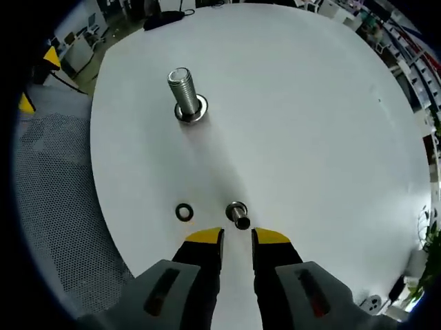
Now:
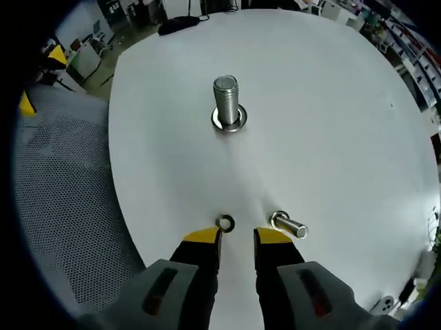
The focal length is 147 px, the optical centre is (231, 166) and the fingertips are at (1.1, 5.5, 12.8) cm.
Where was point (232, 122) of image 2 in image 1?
[193, 113]
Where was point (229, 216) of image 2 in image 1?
[187, 205]
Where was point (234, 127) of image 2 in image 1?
[195, 118]
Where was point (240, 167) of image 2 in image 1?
[201, 157]
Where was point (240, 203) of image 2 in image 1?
[201, 194]
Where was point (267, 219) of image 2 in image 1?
[225, 210]
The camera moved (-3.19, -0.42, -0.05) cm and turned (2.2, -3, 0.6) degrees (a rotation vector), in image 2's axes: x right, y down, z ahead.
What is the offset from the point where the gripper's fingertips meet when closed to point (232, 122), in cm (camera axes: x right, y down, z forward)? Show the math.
In image 1: (193, 113)
Lens distortion: too large to triangulate
Depth by eye: about 14.1 cm
Right of the camera = (x - centre x) * depth / focal length = (232 - 231) * 14.1 / 147 = 0.1 cm
Down from the camera = (y - centre y) * depth / focal length = (122 - 166) * 14.1 / 147 = -4.2 cm
Offset = (right, down, depth) - fingertips = (0.1, -4.2, 14.1) - (1.1, 5.5, 12.8) = (-1.0, -9.7, 1.3) cm
Between the fingers? no
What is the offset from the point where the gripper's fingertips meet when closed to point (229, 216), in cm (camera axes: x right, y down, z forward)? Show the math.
In image 1: (187, 205)
Lens distortion: small
Corrected for the turn = (187, 205) rotated by (-2.2, 3, -0.6) degrees = (195, 211)
Parallax in x = 195 - 229 = -34 px
Pixels from centre = 195 - 231 = -36 px
Depth = (focal length * move right - pixels from centre * move ahead) / parallax = (147 * (-3.19) - (-36) * (-0.05)) / (-34) = (-468.93 - 1.8) / (-34) = -470.73 / (-34) = 13.8 cm
Right of the camera: about -0.3 cm
Down from the camera: about 5.0 cm
Offset = (right, down, depth) - fingertips = (-0.3, 5.0, 13.8) - (1.1, 5.5, 12.8) = (-1.4, -0.5, 1.0) cm
Between the fingers? maybe
